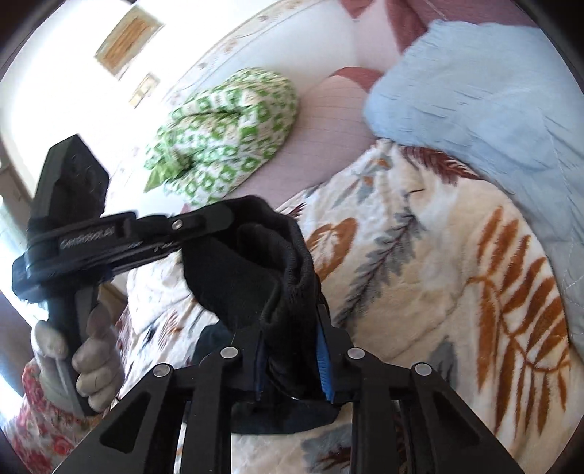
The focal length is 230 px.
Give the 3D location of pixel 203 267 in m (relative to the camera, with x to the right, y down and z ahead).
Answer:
(-0.056, 0.010, 0.140)

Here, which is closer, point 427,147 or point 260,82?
point 427,147

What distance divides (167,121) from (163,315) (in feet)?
1.946

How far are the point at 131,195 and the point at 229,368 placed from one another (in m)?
1.149

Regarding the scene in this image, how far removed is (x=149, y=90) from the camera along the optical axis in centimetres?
61.3

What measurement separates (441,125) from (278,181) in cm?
43.3

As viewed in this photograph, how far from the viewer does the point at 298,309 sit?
101 millimetres

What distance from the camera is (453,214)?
15.1cm

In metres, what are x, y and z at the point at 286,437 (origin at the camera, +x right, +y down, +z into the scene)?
(-0.002, 0.178, 0.160)

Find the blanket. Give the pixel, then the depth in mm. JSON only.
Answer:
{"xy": [438, 277], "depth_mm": 179}

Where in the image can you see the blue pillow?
(475,95)

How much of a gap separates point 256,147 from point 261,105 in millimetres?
110

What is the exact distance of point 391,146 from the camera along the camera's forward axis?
37.7cm

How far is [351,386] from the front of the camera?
64 mm

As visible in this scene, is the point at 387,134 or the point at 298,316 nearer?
the point at 298,316

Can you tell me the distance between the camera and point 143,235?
0.101m

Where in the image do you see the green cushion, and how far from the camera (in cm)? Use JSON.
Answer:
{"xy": [226, 139], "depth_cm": 42.8}

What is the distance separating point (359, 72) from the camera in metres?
0.471

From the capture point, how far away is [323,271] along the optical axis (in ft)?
1.023

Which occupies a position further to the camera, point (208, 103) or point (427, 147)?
point (208, 103)
